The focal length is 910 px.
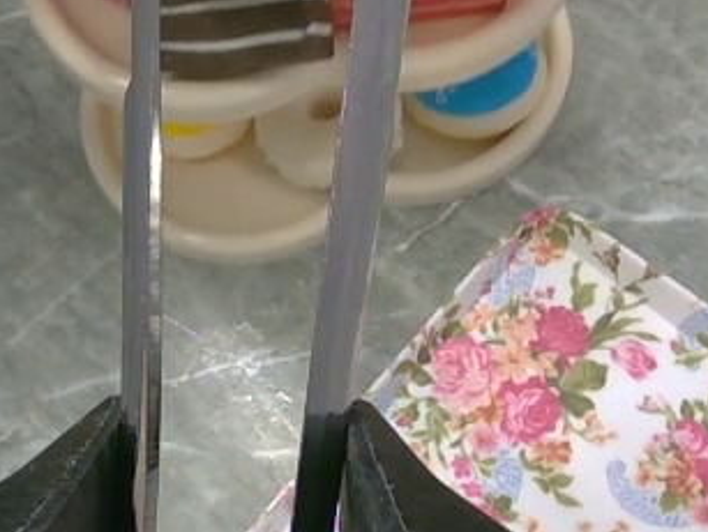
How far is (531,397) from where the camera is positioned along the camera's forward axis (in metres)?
0.41

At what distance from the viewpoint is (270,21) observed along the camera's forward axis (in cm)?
30.6

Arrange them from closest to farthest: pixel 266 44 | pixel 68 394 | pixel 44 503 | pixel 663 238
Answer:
pixel 44 503
pixel 266 44
pixel 68 394
pixel 663 238

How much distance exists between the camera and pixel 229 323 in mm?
430

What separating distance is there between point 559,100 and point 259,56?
7.85 inches

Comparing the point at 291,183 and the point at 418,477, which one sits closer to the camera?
the point at 418,477

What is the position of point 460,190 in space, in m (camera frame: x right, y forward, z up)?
(0.050, 0.449, 0.036)

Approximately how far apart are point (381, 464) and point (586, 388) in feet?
1.06

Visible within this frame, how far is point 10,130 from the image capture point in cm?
46.8

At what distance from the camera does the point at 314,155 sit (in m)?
0.44

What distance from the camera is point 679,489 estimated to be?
400 millimetres

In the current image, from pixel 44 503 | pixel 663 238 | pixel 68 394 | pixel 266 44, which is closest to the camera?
pixel 44 503

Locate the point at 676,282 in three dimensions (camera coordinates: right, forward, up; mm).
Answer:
(143, 419, -8)

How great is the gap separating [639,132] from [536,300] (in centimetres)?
10.5

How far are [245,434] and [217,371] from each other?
3.2cm

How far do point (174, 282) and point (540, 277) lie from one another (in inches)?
6.88

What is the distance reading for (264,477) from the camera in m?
0.41

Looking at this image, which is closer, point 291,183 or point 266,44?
point 266,44

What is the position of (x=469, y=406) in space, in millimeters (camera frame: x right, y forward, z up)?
(51, 414, -64)

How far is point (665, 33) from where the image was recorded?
1.592 feet

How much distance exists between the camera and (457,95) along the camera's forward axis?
418 mm

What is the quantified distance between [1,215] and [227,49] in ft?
0.67

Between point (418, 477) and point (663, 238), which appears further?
point (663, 238)
